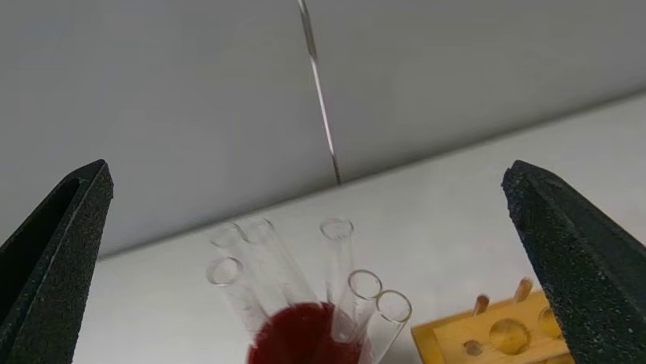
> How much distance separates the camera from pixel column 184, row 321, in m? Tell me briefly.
The distance between the lens and pixel column 184, row 321 is 0.456 m.
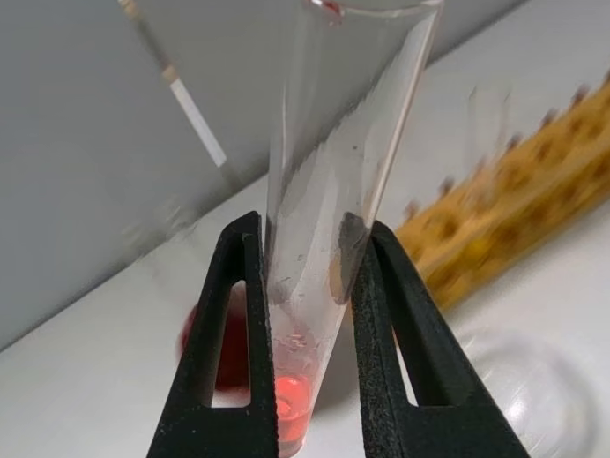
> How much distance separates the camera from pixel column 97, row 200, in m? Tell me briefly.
The distance between the lens and pixel column 97, row 200 is 0.489 m.
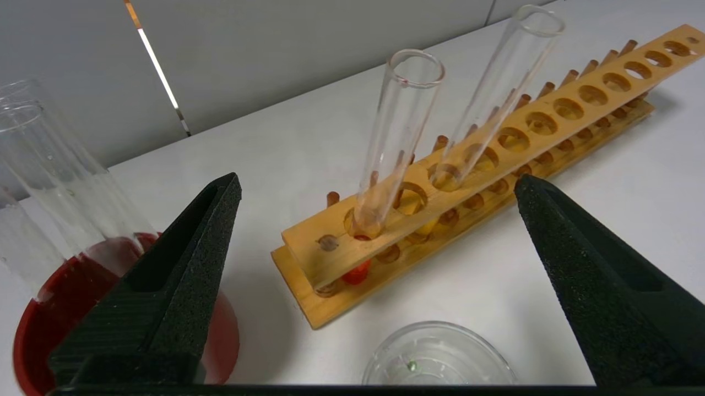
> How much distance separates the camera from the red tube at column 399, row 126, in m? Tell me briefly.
The distance between the lens and the red tube at column 399, row 126 is 0.127 m.
